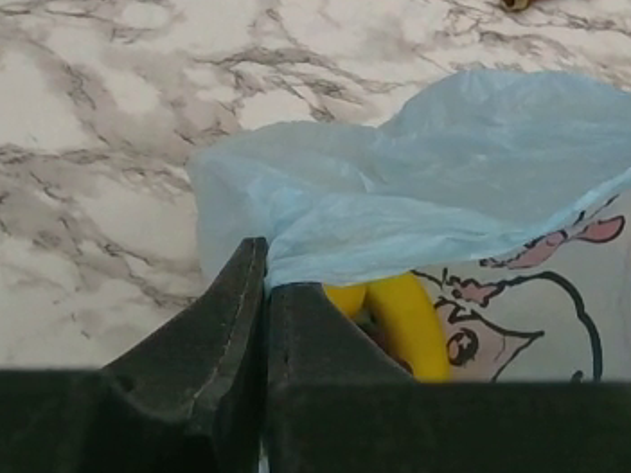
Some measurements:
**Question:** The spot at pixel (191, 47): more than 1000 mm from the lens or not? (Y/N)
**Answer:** N

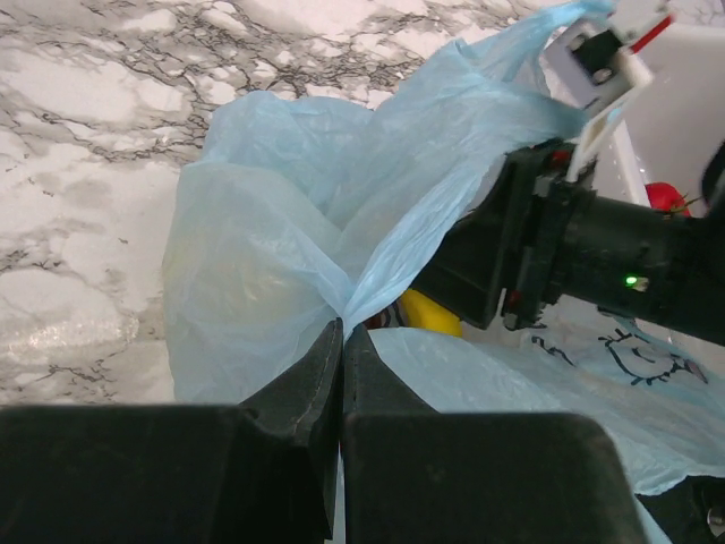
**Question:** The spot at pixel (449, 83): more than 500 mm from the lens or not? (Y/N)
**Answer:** N

